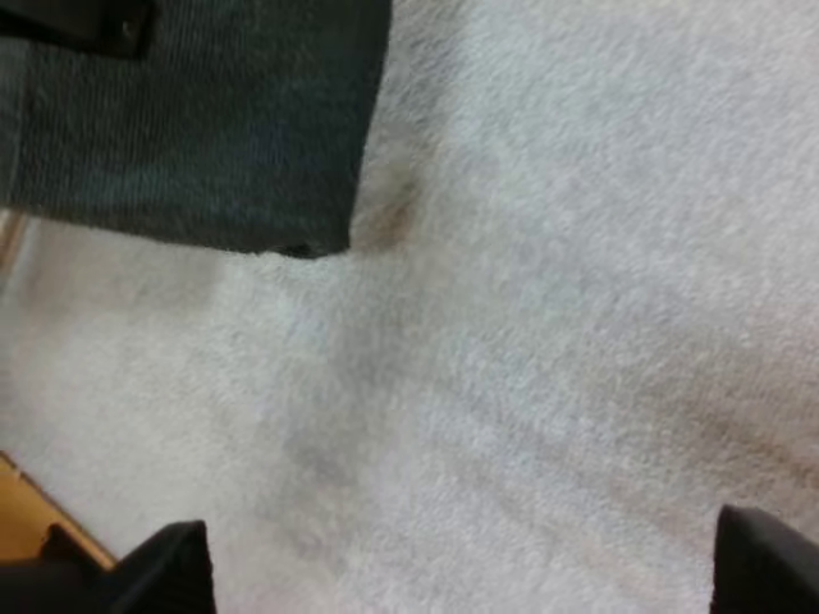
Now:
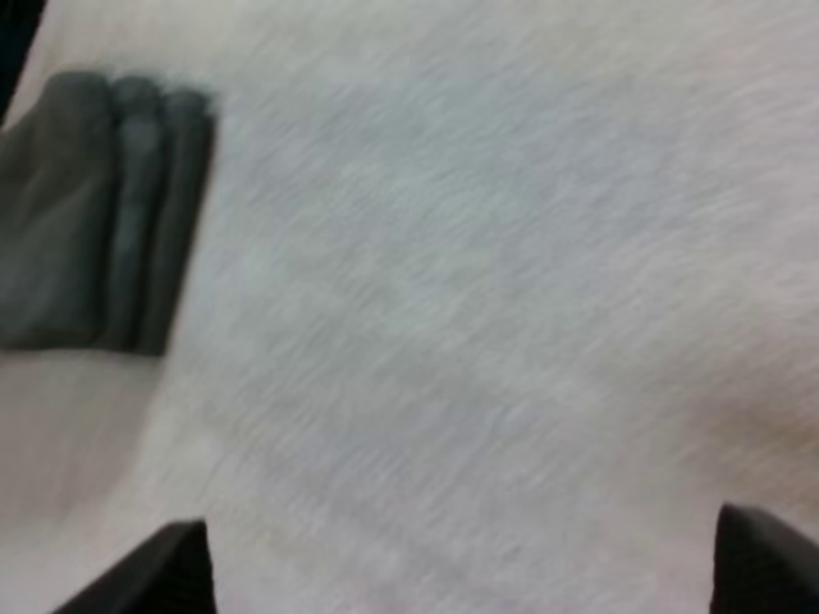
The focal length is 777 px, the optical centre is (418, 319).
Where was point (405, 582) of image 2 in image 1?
[486, 464]
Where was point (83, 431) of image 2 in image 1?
[145, 285]
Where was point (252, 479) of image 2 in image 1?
[326, 346]
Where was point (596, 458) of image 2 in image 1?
[719, 353]
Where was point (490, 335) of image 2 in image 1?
[609, 213]
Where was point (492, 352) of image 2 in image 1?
[608, 231]
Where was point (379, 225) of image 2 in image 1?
[490, 84]
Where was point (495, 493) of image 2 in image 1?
[597, 381]
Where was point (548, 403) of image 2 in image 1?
[668, 290]
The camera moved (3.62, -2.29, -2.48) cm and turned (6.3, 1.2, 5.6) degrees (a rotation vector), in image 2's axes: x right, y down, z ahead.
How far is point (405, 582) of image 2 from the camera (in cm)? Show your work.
In image 1: (486, 464)
Lens distortion: small
Without the rotation = (486, 464) rotated by (-6.3, -1.2, -5.6) degrees = (490, 547)
Shift in x = 490 - 405 = 85 px
Pixels from centre = 490 - 418 = 72 px
Depth = (focal length * move right - pixels from centre * move ahead) / shift = (777 * 3.62 - 72 * (-2.48)) / 85 = (2812.74 - (-178.56)) / 85 = 2991.3 / 85 = 35.2 cm
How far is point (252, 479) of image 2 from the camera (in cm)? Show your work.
In image 1: (326, 346)
Lens distortion: small
Without the rotation = (326, 346) rotated by (-6.3, -1.2, -5.6) degrees = (316, 442)
Shift in x = 316 - 252 = 64 px
Pixels from centre = 316 - 418 = -102 px
Depth = (focal length * move right - pixels from centre * move ahead) / shift = (777 * 3.62 - (-102) * (-2.48)) / 64 = (2812.74 - 252.96) / 64 = 2559.78 / 64 = 40.0 cm
